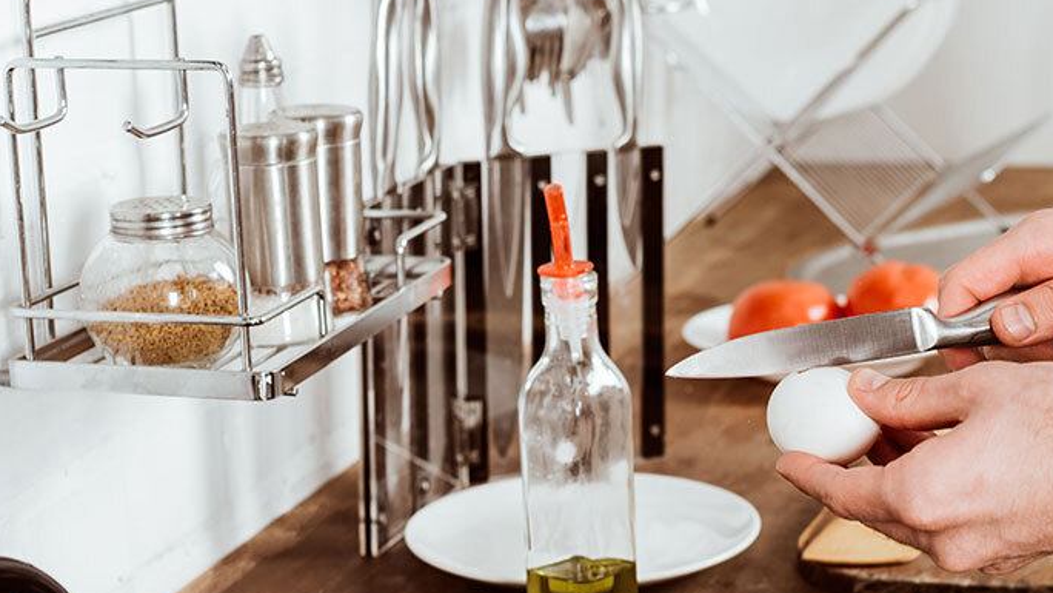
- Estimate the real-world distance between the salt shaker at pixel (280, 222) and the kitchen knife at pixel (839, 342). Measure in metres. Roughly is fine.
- around 0.3 metres
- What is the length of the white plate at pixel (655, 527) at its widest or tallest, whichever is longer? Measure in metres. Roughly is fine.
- around 0.2 metres
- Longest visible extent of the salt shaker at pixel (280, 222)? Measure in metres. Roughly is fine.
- around 0.1 metres
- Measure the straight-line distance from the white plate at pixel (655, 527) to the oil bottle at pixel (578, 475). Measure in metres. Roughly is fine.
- around 0.2 metres
